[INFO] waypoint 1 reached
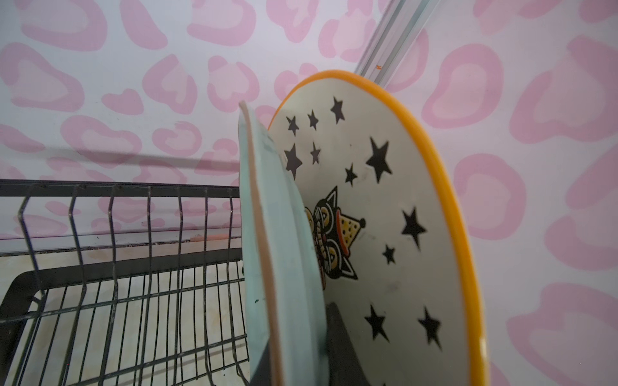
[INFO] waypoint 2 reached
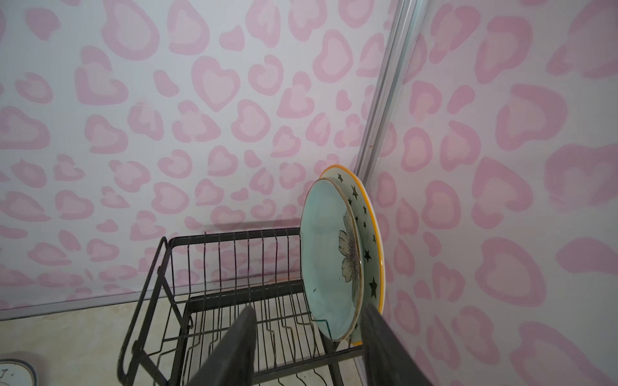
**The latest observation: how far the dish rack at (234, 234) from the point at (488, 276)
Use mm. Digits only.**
370

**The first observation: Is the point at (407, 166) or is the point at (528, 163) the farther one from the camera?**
point at (528, 163)

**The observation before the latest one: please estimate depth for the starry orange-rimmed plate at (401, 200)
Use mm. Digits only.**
83

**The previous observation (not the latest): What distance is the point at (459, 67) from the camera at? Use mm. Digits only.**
207

